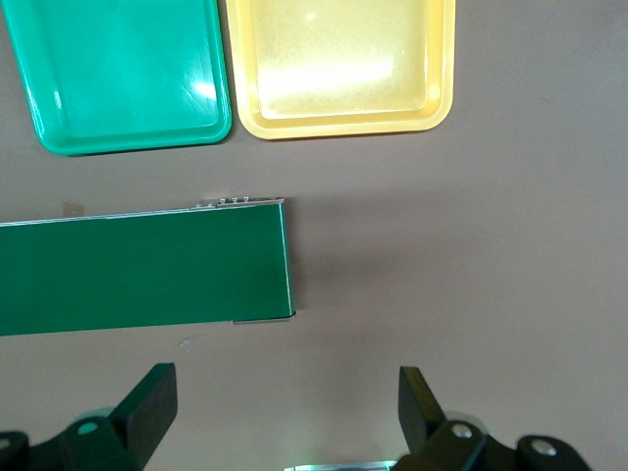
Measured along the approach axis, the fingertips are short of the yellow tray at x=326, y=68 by 34.6 cm.
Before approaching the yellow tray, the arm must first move 2.6 cm right and 23.6 cm up.
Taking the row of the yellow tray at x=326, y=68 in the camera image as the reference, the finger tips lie below it.
